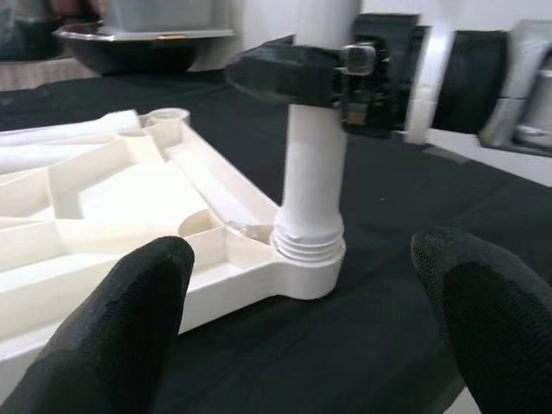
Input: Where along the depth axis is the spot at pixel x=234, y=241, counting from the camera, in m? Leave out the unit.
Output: 0.266
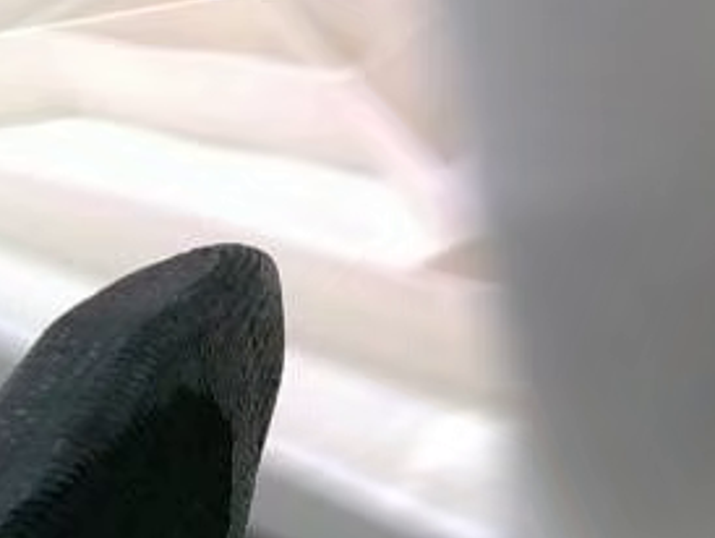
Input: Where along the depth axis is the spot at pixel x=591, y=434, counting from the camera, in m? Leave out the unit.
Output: 0.102
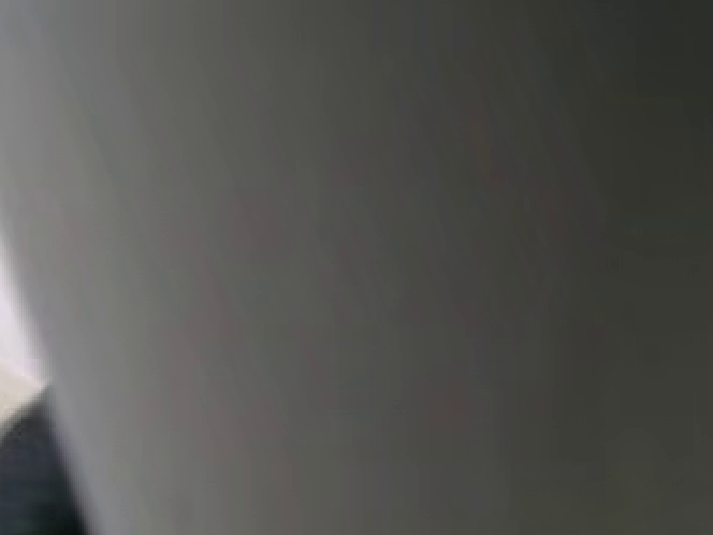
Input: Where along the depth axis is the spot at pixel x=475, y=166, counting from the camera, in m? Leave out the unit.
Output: 0.046
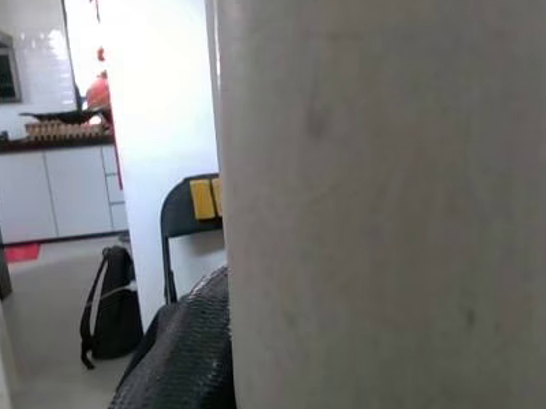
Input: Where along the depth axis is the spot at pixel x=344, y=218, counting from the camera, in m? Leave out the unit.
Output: 0.053
